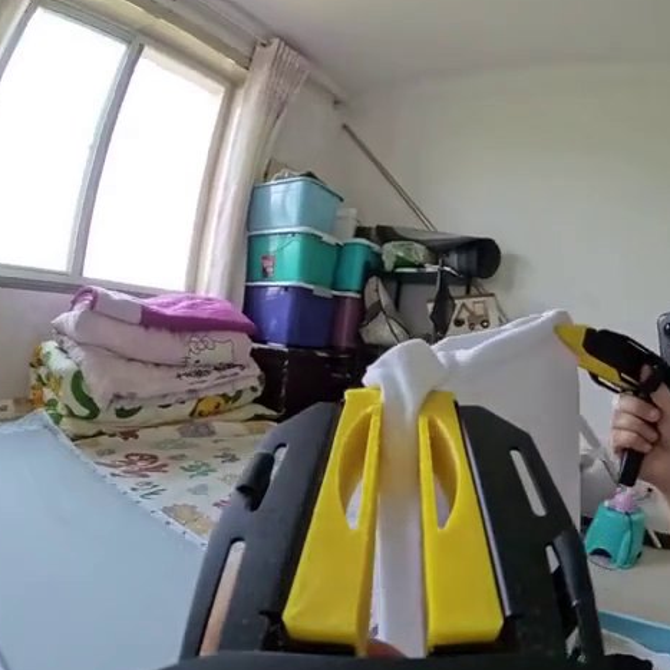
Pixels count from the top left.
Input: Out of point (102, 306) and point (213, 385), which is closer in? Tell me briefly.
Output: Point (102, 306), by the look of it.
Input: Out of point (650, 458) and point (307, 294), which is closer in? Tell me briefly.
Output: Point (650, 458), by the look of it.
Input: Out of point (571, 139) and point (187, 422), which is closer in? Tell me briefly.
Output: Point (187, 422), by the look of it.
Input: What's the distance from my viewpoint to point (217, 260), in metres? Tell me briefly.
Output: Somewhere near 2.53 m.
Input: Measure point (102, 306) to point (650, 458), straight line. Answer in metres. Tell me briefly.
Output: I'd say 1.63 m.
